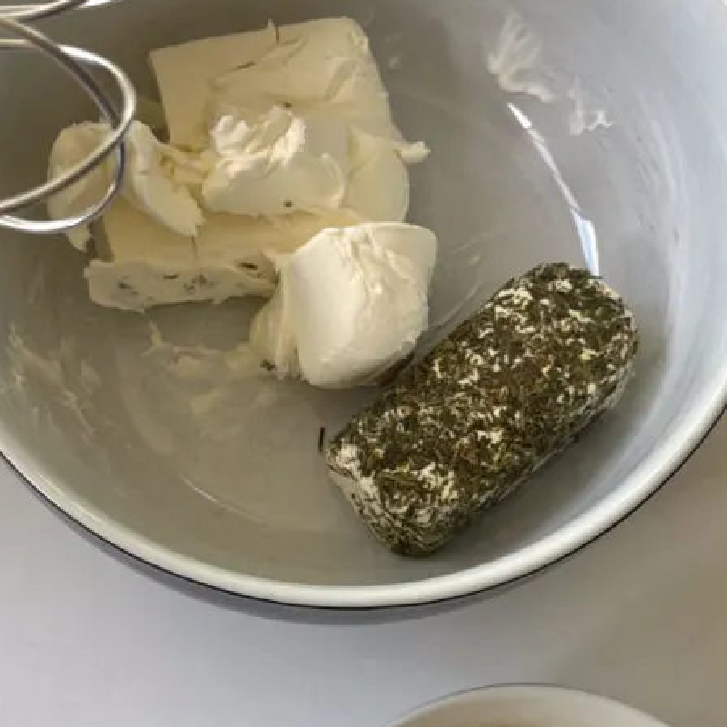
the goat cheese log at pixel <487, 407> broader than 7.8 centimetres
no

How wide is the cream cheese chunk at pixel <348, 304>, for grasping purposes?
4.3 centimetres

Roughly how long would you say the goat cheese log at pixel <487, 407> is?
9.3 centimetres

